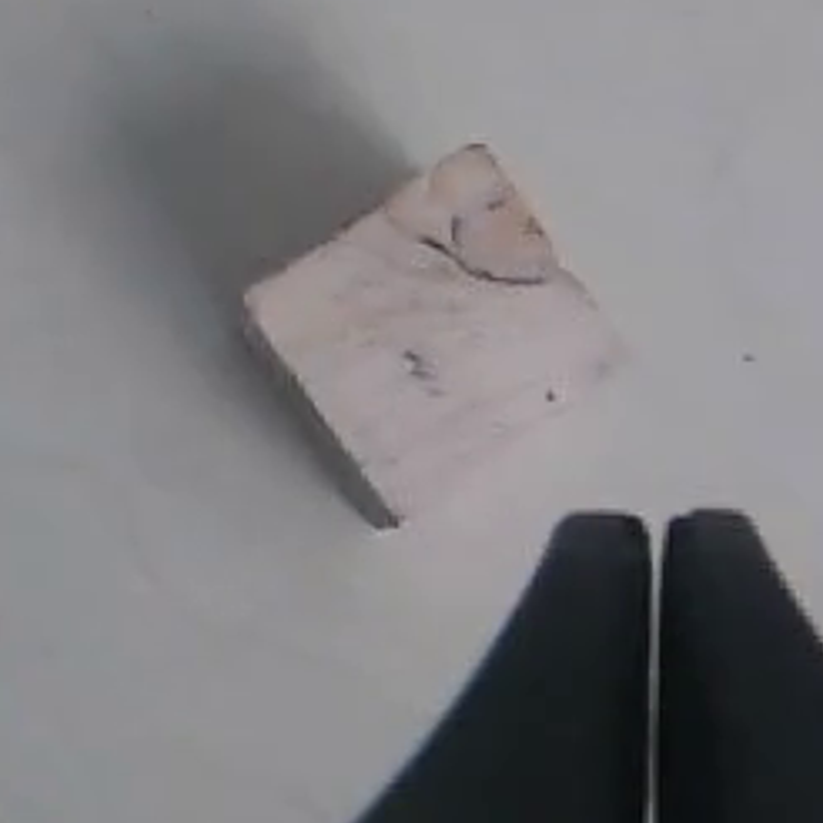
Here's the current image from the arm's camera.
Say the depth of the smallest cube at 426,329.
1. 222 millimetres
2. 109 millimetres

1.

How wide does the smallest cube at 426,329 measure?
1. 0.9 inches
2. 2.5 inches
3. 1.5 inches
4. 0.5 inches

3.

